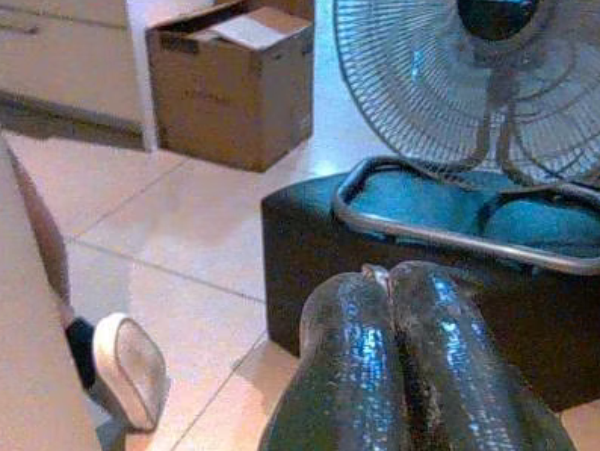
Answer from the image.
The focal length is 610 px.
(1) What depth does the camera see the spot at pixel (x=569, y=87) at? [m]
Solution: 0.72
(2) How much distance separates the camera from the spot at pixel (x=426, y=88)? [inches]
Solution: 30
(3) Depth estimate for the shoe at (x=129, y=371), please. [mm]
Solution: 794
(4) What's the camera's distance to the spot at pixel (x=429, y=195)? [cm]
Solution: 87
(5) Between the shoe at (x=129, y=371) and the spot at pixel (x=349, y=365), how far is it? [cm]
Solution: 78
